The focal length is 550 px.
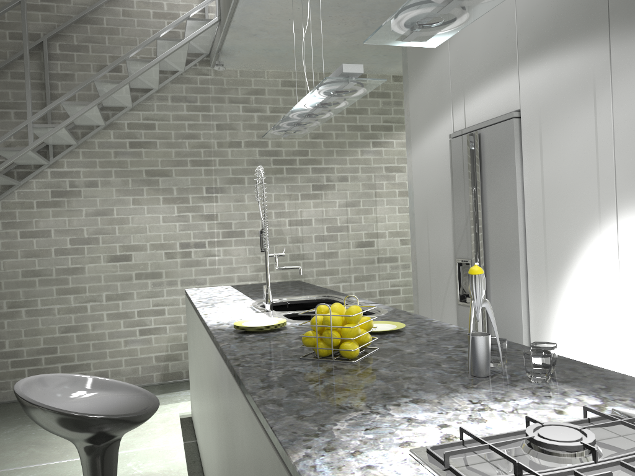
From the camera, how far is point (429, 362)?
1.57 m

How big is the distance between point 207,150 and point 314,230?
51.9 inches

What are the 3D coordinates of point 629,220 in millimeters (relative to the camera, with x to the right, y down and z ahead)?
(1440, -79, 2541)

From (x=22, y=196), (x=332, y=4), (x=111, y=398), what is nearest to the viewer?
(x=111, y=398)

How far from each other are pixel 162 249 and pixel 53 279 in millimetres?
976

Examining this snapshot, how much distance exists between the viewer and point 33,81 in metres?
4.88

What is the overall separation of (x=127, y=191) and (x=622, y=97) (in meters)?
4.08

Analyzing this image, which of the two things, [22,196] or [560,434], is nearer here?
[560,434]

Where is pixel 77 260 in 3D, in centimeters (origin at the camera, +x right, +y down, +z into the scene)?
(-217, 20, 498)

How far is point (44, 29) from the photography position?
4.90 meters

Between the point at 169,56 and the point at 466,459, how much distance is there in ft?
15.0

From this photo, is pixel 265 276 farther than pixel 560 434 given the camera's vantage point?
Yes

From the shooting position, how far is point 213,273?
5.33 meters

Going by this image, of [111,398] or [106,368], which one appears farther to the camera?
[106,368]

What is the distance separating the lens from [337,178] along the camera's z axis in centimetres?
569

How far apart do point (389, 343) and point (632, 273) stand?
140cm

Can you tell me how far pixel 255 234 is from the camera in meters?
5.45

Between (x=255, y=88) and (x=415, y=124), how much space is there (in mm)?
1779

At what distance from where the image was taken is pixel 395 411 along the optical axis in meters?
1.18

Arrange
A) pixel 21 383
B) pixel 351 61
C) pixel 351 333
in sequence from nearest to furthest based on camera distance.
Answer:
pixel 351 333, pixel 21 383, pixel 351 61

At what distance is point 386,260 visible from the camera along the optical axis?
19.2 feet

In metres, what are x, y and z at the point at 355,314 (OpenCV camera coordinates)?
(0.11, 0.23, 1.63)

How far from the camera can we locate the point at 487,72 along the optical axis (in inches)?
139
